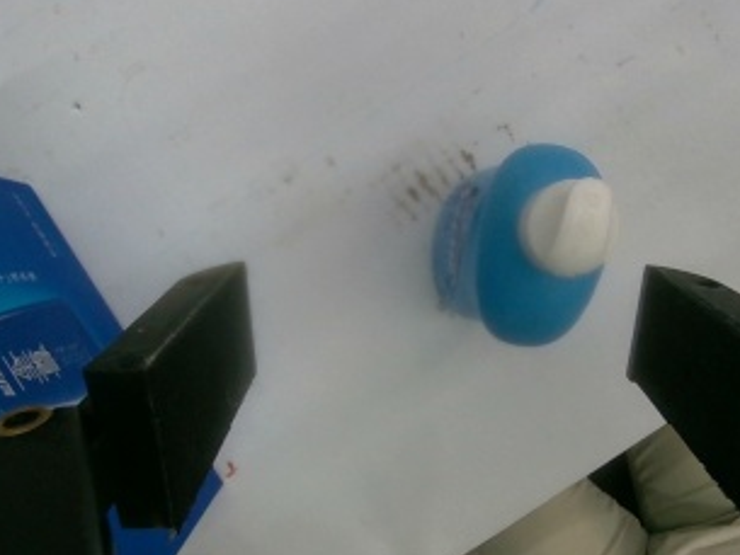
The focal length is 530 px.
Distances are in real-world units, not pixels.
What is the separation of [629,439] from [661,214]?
164 millimetres

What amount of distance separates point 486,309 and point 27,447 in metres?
0.176

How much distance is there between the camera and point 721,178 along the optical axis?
0.363 m

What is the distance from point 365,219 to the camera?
1.196 feet

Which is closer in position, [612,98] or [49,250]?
[49,250]

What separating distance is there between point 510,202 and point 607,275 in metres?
0.207

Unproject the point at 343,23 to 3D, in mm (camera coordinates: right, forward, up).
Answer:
(-18, 358, 173)

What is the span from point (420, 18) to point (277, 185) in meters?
0.151

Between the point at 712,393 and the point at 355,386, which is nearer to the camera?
the point at 712,393

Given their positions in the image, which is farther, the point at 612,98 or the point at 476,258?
the point at 612,98

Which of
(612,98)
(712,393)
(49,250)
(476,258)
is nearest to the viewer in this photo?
(712,393)

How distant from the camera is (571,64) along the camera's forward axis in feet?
1.180

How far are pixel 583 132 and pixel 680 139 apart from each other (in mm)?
70

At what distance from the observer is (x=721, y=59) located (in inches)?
14.13

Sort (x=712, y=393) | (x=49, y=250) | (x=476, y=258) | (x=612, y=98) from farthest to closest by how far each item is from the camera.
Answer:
(x=612, y=98)
(x=49, y=250)
(x=476, y=258)
(x=712, y=393)

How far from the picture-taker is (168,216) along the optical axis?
0.365 meters

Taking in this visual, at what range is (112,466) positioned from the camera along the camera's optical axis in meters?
0.073

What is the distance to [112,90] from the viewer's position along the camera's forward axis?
361 mm

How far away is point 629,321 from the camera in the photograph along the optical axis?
36.9 centimetres

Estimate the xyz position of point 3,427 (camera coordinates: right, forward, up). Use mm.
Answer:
(-47, 69, -19)

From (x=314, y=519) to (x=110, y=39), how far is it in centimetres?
35.9

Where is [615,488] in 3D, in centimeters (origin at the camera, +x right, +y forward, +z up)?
(29.2, 61.3, -25.2)

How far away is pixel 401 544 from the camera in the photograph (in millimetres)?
376
